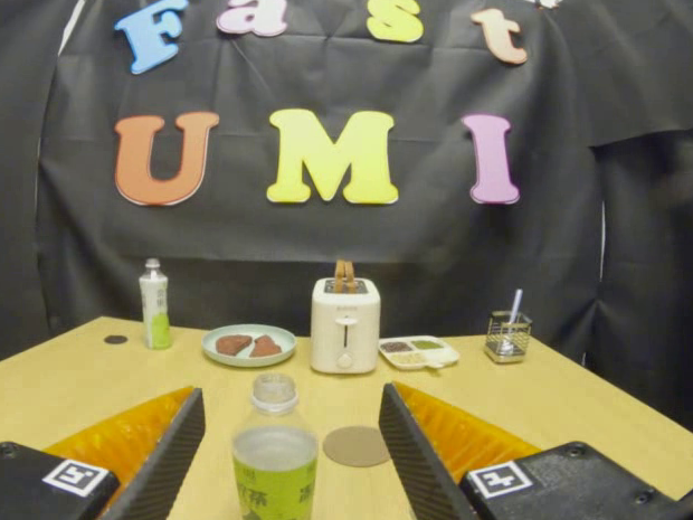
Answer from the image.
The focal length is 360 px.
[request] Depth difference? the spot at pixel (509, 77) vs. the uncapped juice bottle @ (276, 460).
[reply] approx. 77.3 cm
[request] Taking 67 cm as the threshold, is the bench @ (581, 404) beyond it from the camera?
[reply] no
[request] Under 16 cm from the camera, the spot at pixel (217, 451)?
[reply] no
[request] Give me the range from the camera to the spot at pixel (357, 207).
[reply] approx. 89.8 cm
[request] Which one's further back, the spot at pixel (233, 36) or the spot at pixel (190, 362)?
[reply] the spot at pixel (233, 36)
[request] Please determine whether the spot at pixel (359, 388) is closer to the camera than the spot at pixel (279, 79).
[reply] yes
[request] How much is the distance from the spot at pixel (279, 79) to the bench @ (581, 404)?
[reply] approx. 110.1 cm
